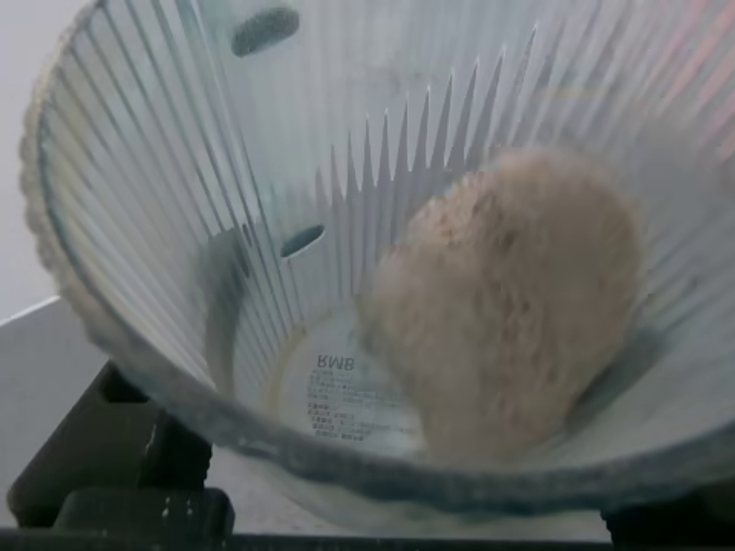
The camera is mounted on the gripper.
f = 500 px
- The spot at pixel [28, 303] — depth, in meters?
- 0.562 meters.
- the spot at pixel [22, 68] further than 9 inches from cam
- Yes.
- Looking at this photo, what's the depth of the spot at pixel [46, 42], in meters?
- 0.310 meters.
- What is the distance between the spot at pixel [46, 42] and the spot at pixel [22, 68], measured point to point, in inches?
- 1.3 inches.
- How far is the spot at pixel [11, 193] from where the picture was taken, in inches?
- 16.3 inches.
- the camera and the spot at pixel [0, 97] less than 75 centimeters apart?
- Yes.
